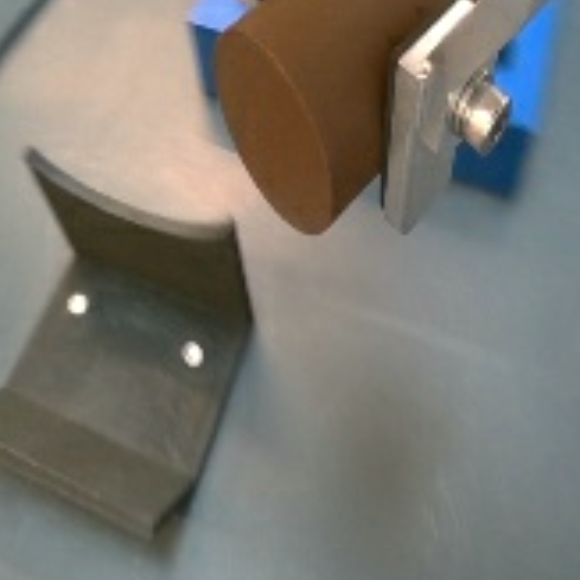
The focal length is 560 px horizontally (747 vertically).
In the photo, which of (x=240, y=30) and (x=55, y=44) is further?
(x=55, y=44)

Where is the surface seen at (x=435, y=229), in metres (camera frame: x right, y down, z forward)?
(0.092, -0.029, 0.344)

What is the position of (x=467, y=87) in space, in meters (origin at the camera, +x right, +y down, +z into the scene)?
(0.034, -0.029, 0.104)

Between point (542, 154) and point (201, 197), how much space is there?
9.05 inches

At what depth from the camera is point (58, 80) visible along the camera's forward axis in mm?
426

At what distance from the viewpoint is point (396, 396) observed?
303 mm

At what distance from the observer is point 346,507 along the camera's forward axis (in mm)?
282

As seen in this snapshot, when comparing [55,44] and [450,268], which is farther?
[55,44]

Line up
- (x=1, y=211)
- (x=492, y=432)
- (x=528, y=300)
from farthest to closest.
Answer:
(x=1, y=211), (x=528, y=300), (x=492, y=432)

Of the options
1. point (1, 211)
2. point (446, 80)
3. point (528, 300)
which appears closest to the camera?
point (446, 80)

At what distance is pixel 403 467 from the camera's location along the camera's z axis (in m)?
0.29

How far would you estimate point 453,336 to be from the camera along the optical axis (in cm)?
31.4

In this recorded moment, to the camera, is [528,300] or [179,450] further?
[528,300]

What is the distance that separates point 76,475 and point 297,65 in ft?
0.69

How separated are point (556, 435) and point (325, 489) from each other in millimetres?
122

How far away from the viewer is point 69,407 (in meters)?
0.31

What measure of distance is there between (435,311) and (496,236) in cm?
5.8

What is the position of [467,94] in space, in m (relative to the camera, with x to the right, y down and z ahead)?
(0.034, -0.028, 0.102)

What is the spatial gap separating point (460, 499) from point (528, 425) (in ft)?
0.16

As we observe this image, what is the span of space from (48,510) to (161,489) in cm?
6.7

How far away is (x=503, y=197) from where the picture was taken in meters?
0.35

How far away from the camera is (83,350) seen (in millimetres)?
322

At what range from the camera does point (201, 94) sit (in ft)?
1.34
